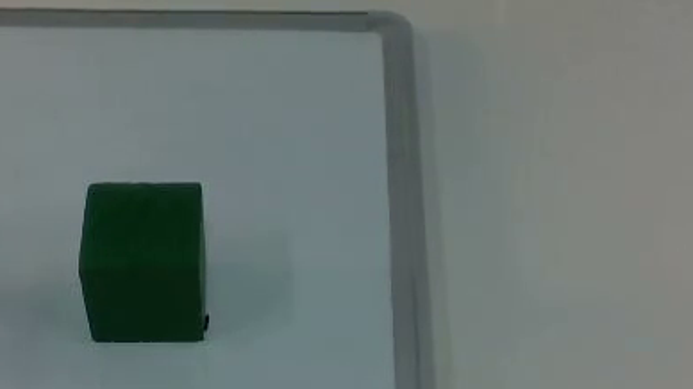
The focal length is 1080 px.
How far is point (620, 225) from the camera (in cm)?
50.8
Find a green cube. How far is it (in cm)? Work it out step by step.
Pixel: (143, 259)
Edge pixels: (142, 182), (142, 341)
Size in pixels = 341 - 182 = 159 px
Actual size ≈ 6.7 cm
Depth = focal length × actual size / size in pixels = 1080 × 6.7 / 159 = 45.5 cm
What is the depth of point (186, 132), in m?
0.553
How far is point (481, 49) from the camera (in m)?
0.594
